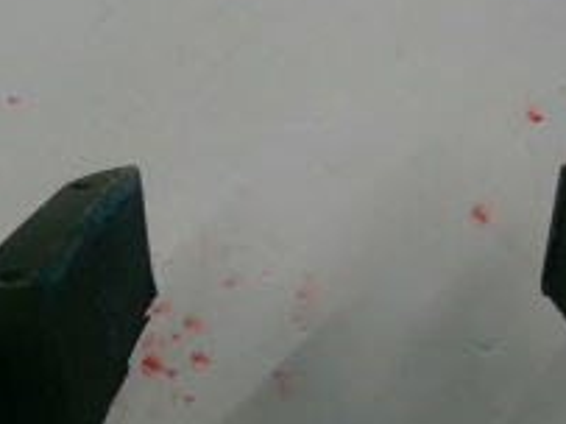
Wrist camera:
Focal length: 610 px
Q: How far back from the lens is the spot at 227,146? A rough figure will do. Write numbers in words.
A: Sixteen centimetres
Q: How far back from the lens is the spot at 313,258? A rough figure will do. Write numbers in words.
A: Thirteen centimetres
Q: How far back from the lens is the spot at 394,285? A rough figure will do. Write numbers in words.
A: Thirteen centimetres
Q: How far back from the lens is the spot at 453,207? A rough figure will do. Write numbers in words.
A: Thirteen centimetres
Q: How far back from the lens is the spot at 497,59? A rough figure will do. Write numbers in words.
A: Fifteen centimetres
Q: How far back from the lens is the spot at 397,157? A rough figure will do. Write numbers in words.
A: Fourteen centimetres
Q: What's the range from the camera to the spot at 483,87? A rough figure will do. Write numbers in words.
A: Fifteen centimetres
